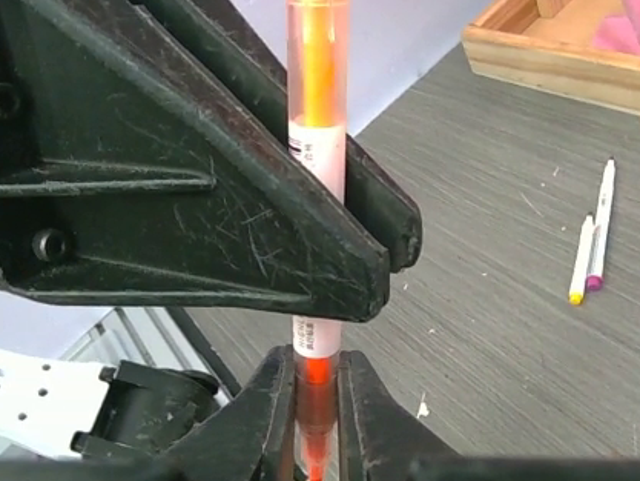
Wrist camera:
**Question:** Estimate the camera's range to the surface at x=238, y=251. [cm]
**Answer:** 11.3 cm or so.

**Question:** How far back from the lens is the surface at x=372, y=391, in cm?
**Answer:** Depth: 11.0 cm.

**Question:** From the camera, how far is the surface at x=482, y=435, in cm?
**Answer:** Close to 41.0 cm.

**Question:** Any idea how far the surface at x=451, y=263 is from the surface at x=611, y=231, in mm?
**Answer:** Just about 128 mm.

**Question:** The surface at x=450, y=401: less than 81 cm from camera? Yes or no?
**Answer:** Yes.

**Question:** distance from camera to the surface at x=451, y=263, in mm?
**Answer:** The depth is 522 mm.

